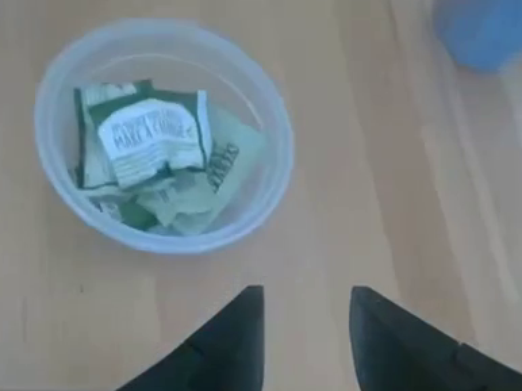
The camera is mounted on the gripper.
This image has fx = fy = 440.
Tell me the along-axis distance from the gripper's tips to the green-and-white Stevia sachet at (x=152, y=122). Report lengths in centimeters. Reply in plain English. Counting only the direction the gripper points, the green-and-white Stevia sachet at (x=152, y=122) is ahead of the jaw tips by 9.6 cm.
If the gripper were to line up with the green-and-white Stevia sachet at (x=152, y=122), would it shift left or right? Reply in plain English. Relative to the end effector, the green-and-white Stevia sachet at (x=152, y=122) falls on the left.
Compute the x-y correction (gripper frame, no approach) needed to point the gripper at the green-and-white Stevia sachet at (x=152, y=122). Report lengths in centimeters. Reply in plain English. The sideways and vertical offset from the gripper's axis to the green-and-white Stevia sachet at (x=152, y=122) is 5.8 cm left and 3.7 cm up.
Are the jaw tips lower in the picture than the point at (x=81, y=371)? No.
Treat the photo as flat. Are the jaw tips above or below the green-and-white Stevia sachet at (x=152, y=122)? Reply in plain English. In the photo, the jaw tips are below the green-and-white Stevia sachet at (x=152, y=122).
